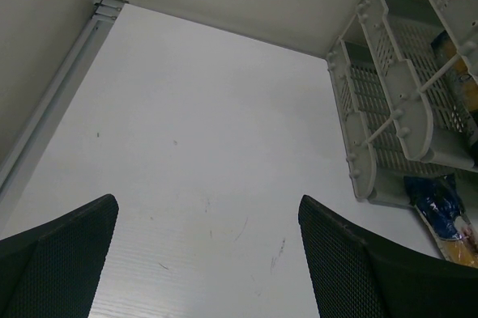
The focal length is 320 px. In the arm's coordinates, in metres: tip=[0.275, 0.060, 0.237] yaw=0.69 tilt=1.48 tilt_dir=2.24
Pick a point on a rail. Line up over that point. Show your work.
Rail: at (57, 106)
Spot straight below the gripper: (166, 299)
Error right in the picture ≈ -0.175 m
Error up in the picture ≈ 0.239 m
Picture right, in the arm's axes = (cos(yaw), sin(yaw)) = (cos(0.69), sin(0.69)) = (0.771, 0.637)
Picture up, in the arm's axes = (-sin(yaw), cos(yaw)) = (-0.637, 0.771)
Move = error right * picture right + error up * picture up = -0.175 * (0.771, 0.637) + 0.239 * (-0.637, 0.771) = (-0.287, 0.073) m
Target = tip + move = (0.275, 0.060) + (-0.287, 0.073) = (-0.012, 0.133) m
Distance to move = sqrt((-0.287)^2 + 0.073^2) = 0.296 m
Lined up already (within 0.02 m)? 0.296 >= 0.02, so no
